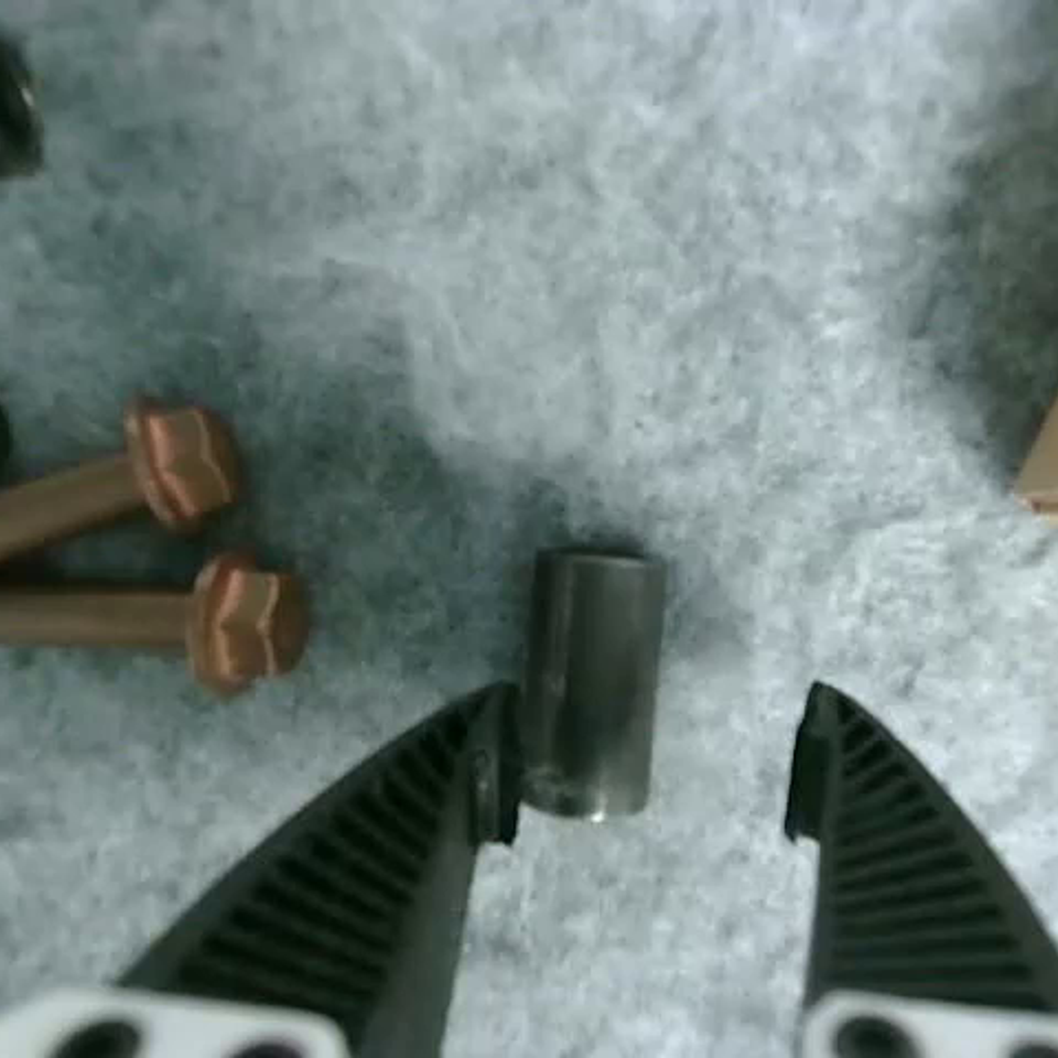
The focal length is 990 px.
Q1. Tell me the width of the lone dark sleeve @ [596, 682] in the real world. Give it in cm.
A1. Approx. 1.7 cm

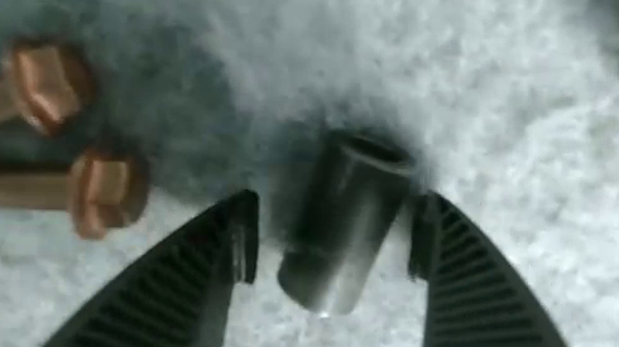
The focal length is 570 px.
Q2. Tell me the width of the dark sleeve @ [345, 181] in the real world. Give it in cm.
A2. Approx. 1.7 cm

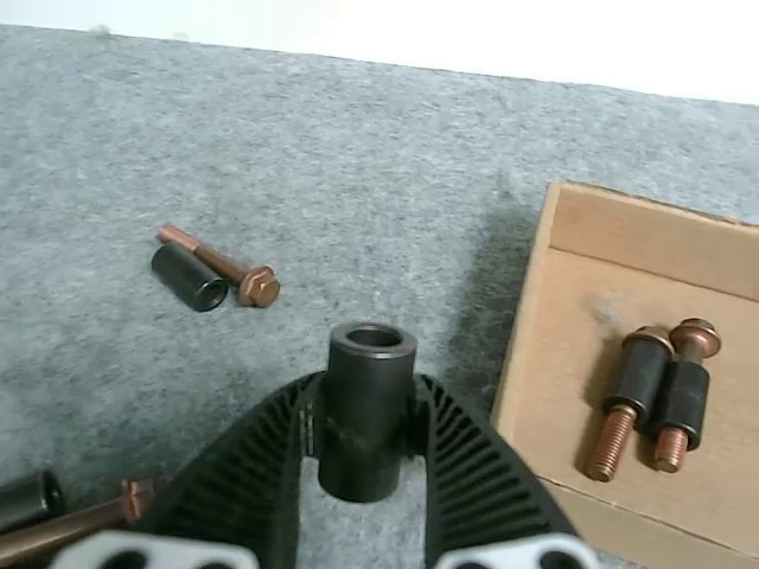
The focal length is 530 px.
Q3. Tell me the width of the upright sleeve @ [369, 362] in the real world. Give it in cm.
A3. Approx. 2.2 cm

